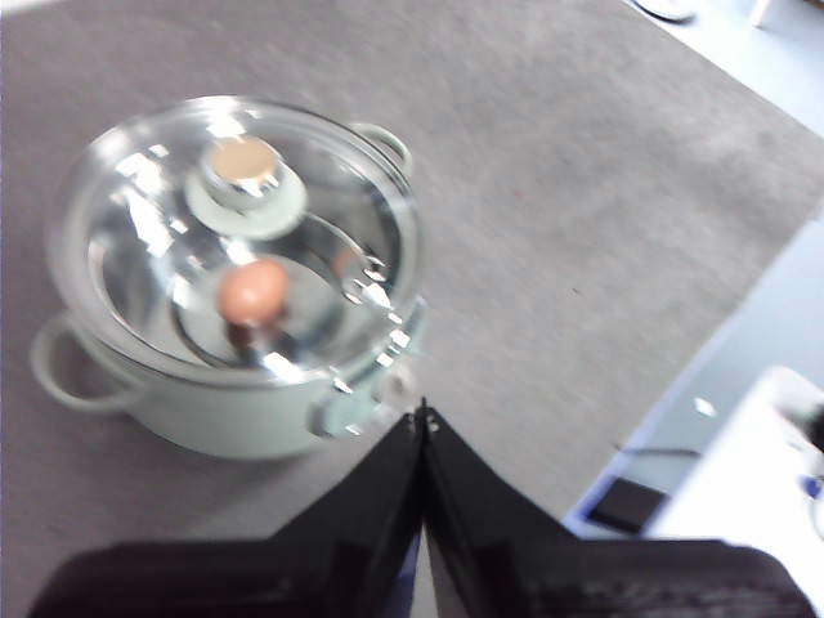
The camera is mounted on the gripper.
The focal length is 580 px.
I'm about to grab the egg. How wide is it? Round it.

Approx. 5 centimeters.

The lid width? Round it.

Approx. 24 centimeters.

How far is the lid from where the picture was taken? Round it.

Approx. 37 centimeters.

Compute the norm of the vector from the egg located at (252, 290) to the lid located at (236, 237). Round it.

Approx. 6 centimeters.

